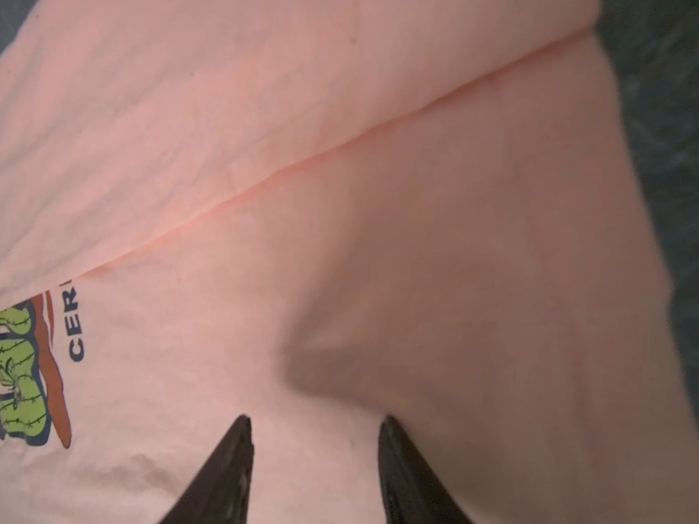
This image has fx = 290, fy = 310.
the point at (x=553, y=252)/the point at (x=250, y=332) closer to camera - The point at (x=553, y=252)
distance from camera to the point at (x=507, y=499) - 9 cm
the point at (x=71, y=480) camera range - 16 cm
sensor-to-point at (x=363, y=363) distance - 10 cm
